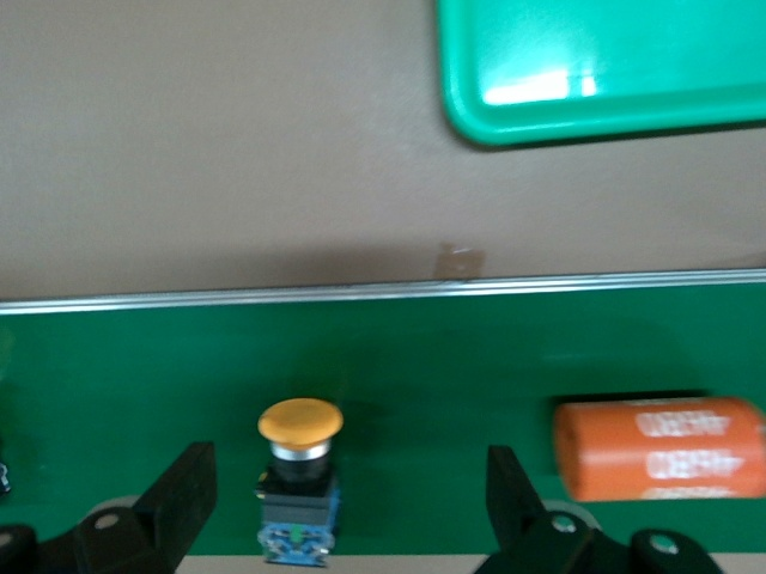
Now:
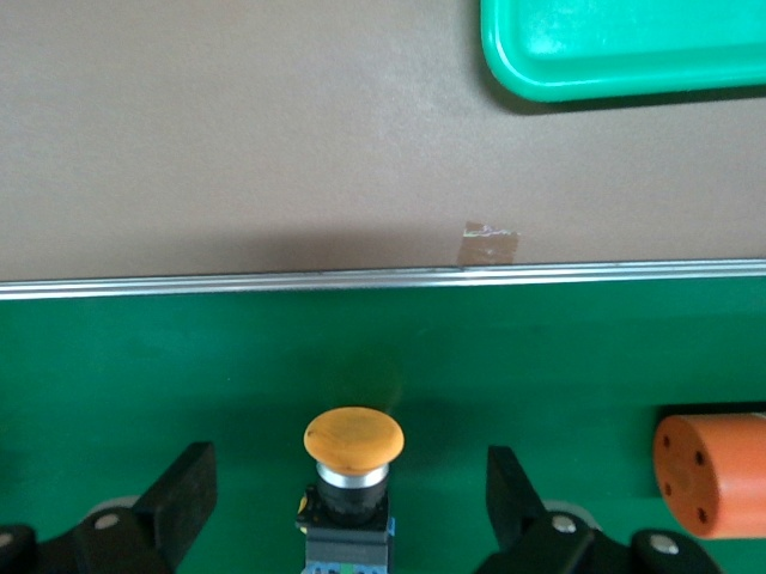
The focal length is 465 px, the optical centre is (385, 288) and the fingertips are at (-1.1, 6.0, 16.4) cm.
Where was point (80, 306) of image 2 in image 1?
[114, 317]
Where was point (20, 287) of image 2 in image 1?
[68, 302]
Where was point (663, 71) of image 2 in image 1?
[596, 117]
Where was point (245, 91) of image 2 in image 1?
[253, 138]
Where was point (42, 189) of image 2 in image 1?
[87, 220]
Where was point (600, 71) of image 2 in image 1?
[544, 117]
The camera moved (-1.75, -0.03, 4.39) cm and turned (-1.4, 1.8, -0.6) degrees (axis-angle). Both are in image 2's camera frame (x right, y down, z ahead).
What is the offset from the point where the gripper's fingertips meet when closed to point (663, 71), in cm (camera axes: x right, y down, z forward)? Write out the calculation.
Match in image 1: (596, 117)
Lens distortion: small
Without the rotation = (596, 117) rotated by (1.4, -1.8, 0.6) degrees = (582, 109)
Parallax in x = 582 - 663 = -81 px
Pixels from centre = 582 - 385 = 197 px
Depth = (focal length * move right - pixels from centre * move ahead) / parallax = (465 * (-1.75) - 197 * 4.39) / (-81) = (-813.75 - 864.83) / (-81) = -1678.58 / (-81) = 20.7 cm
Right of the camera ~ 12.5 cm
Down from the camera ~ -9.8 cm
Offset = (right, down, depth) - fingertips = (12.5, -9.8, 20.7) - (-1.1, 6.0, 16.4) = (13.6, -15.8, 4.3) cm
Would the fingertips close on that exact spot? no
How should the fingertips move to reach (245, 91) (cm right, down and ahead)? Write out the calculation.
Match in image 1: (253, 138)
Lens distortion: small
Without the rotation = (253, 138) rotated by (1.4, -1.8, 0.6) degrees = (238, 122)
Parallax in y = 122 - 91 = 31 px
Pixels from centre = 122 - 288 = -166 px
Depth = (focal length * move down - pixels from centre * move ahead) / parallax = (465 * (-0.03) - (-166) * 4.39) / 31 = (-13.95 - (-728.74)) / 31 = 714.79 / 31 = 23.1 cm
Right of the camera = (x - centre x) * depth / focal length = (245 - 385) * 23.1 / 465 = -7.0 cm
Down from the camera = (y - centre y) * depth / focal length = (91 - 288) * 23.1 / 465 = -9.8 cm
Offset = (right, down, depth) - fingertips = (-7.0, -9.8, 23.1) - (-1.1, 6.0, 16.4) = (-5.9, -15.8, 6.7) cm
Would the fingertips close on that exact spot? no
